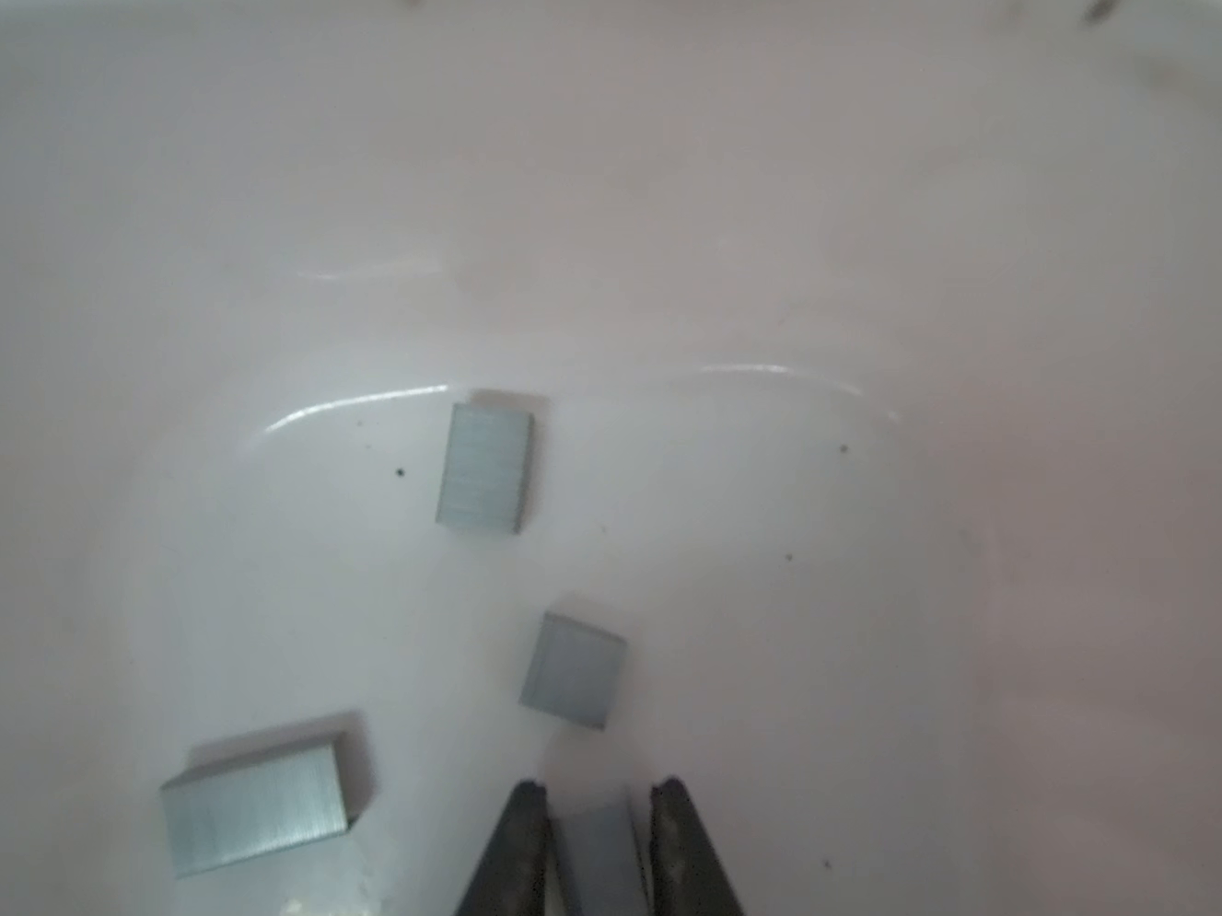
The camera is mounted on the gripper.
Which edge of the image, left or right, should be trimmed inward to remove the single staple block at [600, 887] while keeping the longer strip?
right
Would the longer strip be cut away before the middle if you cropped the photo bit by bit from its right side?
no
